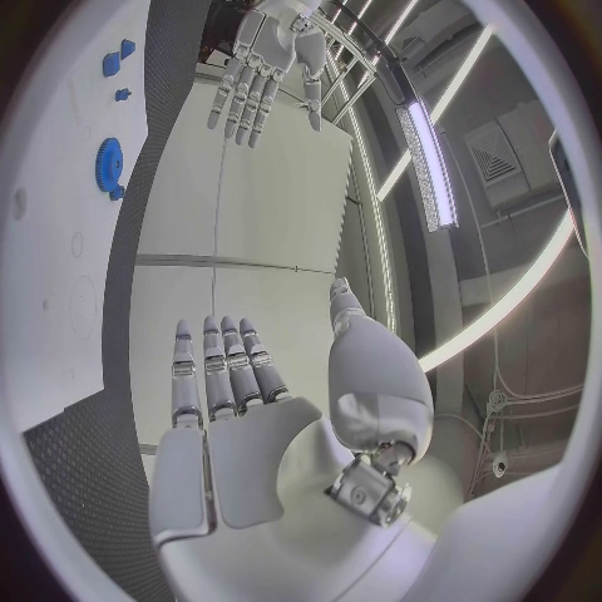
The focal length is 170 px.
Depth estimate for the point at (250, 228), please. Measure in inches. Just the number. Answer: 44.3
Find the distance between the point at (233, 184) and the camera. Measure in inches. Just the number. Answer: 37.5
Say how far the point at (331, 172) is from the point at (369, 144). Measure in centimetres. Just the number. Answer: 159.1
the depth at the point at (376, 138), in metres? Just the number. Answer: 1.854
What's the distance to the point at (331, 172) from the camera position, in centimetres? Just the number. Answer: 114.0
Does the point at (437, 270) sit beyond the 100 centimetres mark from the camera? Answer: Yes
